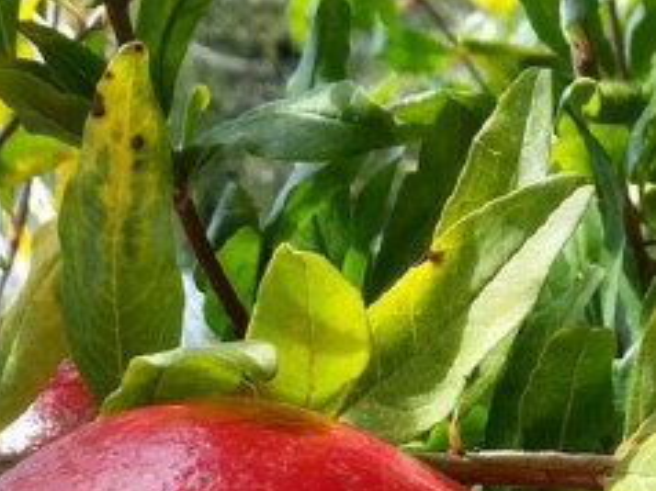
In reality, the yellowing leaf located at <310, 329> is 15 millimetres wide.
For the green leaf located at <119, 230>, the width is 14 millimetres.
From one end to the other, the green leaf located at <119, 230> is roughly 44 millimetres.
